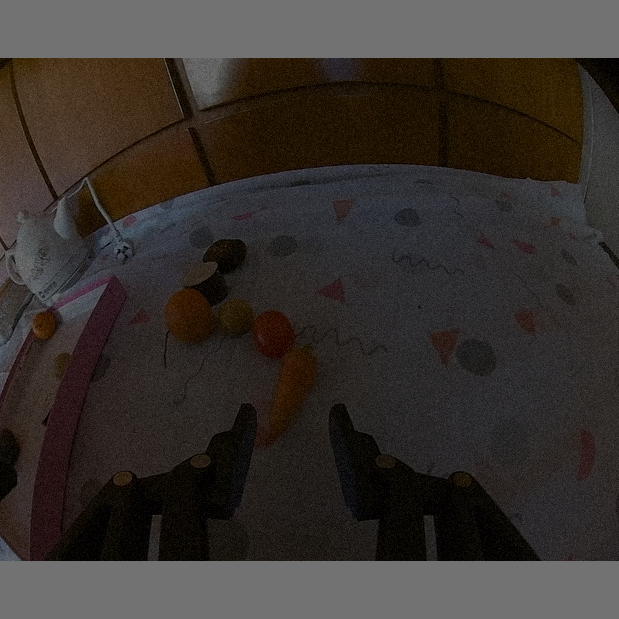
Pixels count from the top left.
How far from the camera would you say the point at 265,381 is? 15.8 centimeters.
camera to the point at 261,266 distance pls 24.8 centimeters.
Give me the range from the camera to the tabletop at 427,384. 14.2 centimeters.
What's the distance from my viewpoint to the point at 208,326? 18.1 centimeters.
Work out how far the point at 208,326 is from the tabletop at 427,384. 15.2 centimeters.
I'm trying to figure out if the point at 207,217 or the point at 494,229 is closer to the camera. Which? The point at 494,229.
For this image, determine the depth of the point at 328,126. 33.5 centimeters.
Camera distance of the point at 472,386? 13.5 centimeters.
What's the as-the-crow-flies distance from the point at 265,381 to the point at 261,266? 12.6 centimeters.
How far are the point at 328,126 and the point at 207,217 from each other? 23.0 centimeters.
